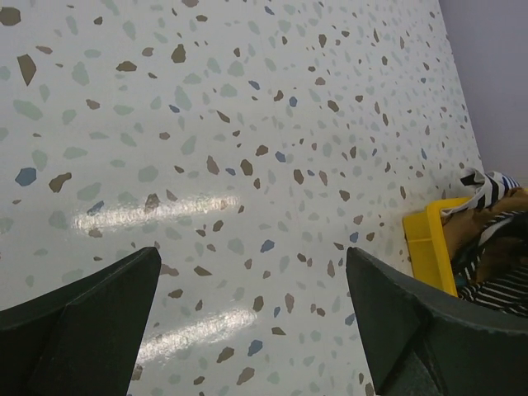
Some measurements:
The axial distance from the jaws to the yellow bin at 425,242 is 17.4 centimetres.
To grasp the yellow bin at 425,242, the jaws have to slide right.
